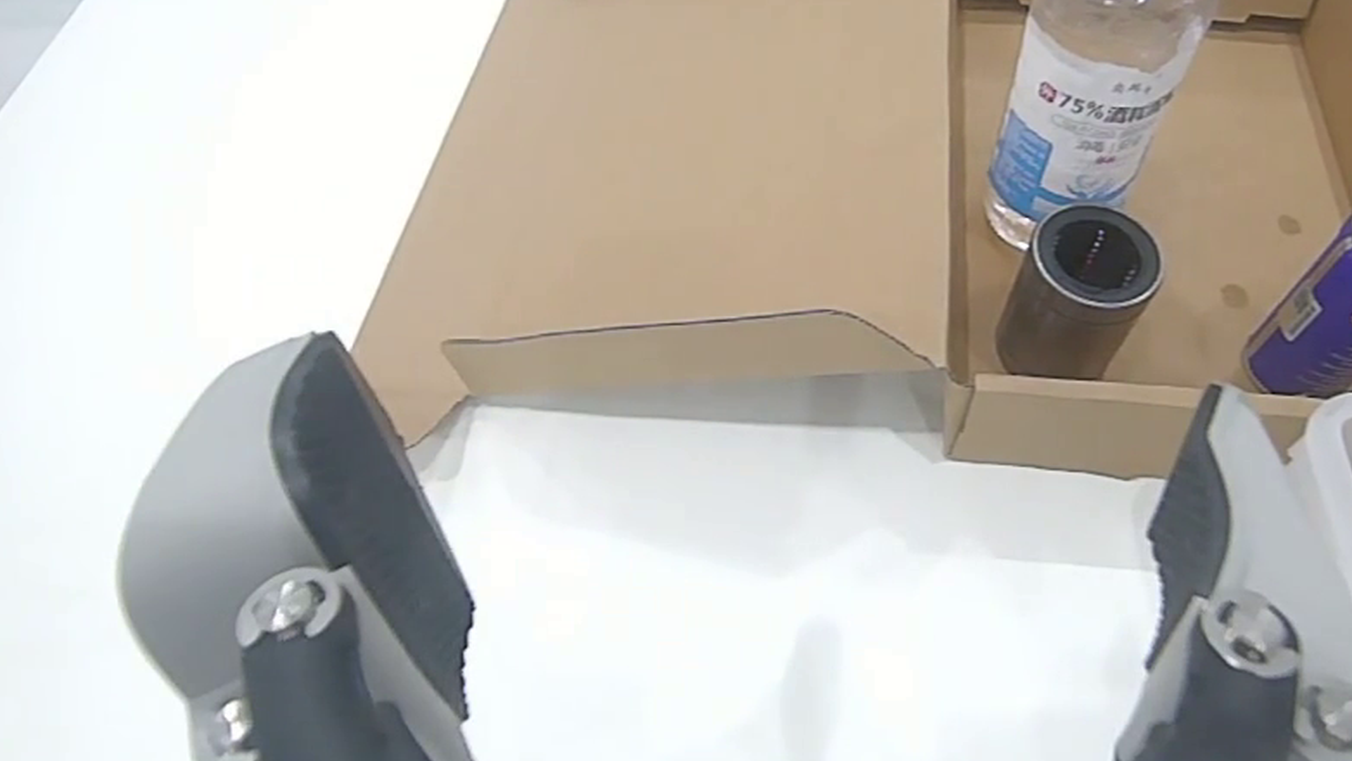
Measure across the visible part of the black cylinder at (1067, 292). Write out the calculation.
Physical span ≈ 4.5 cm
Edges: (1019, 273), (1134, 319)
Span in pixels = sqrt((1134 - 1019)^2 + (319 - 273)^2) = 124 px
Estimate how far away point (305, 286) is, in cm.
40.7
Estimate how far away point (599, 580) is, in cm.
32.8
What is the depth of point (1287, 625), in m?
0.084
